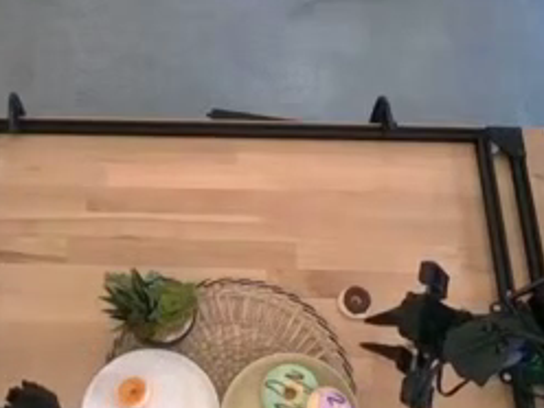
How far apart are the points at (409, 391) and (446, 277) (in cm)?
15.9
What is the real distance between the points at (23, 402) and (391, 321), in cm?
47.4
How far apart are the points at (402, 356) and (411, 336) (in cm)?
6.6
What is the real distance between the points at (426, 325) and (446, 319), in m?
0.035
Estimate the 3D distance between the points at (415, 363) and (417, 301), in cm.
9.3
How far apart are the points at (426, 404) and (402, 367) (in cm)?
5.1
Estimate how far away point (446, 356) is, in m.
0.826
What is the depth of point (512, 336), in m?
0.703
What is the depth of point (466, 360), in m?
0.730
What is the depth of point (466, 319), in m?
0.812
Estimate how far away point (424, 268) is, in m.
0.870
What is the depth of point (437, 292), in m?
0.869
